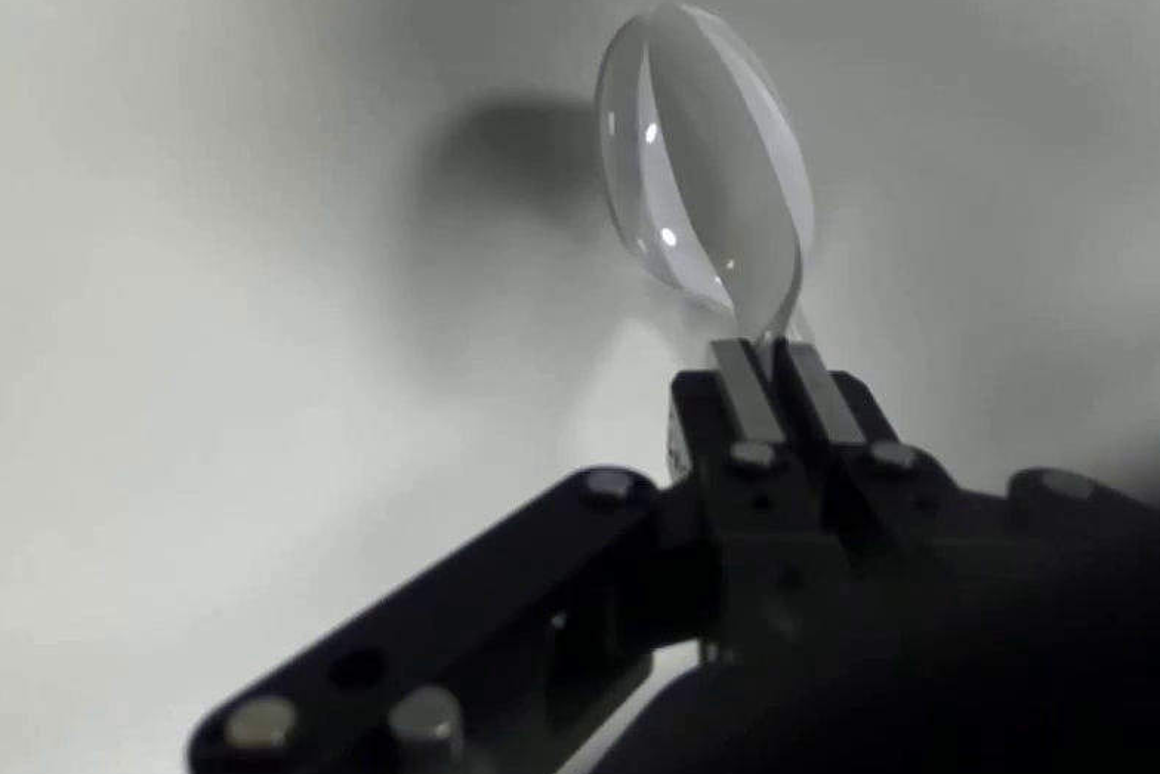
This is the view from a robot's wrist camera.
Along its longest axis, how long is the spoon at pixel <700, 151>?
~5.4 centimetres
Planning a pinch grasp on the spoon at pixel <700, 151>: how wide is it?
~3.4 centimetres
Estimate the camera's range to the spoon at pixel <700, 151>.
~17.3 centimetres
